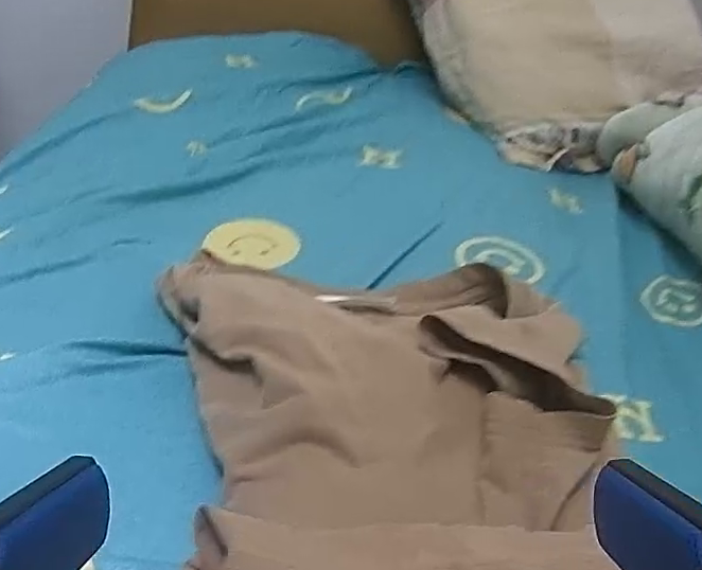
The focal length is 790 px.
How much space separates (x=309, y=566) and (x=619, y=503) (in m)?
0.165

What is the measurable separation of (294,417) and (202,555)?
7.6 cm

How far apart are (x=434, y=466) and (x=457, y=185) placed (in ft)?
1.352

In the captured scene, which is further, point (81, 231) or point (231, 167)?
point (231, 167)

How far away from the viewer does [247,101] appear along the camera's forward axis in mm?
797

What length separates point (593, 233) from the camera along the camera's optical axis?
2.334ft

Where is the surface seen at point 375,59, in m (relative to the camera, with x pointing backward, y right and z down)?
(-1.041, 0.034, -0.305)

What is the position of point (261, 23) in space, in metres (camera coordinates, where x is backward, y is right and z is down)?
(-1.029, -0.122, -0.355)

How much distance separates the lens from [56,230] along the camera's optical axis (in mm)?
521

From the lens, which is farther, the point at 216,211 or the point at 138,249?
the point at 216,211

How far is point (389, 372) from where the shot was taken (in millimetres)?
383

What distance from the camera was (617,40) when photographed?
3.024 feet

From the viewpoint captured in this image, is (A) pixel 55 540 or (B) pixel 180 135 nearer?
(A) pixel 55 540

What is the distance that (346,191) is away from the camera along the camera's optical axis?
0.663m

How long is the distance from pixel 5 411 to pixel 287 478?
15.0cm

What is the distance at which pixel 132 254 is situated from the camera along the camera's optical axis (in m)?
0.518

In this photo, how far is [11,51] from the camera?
1.193 metres
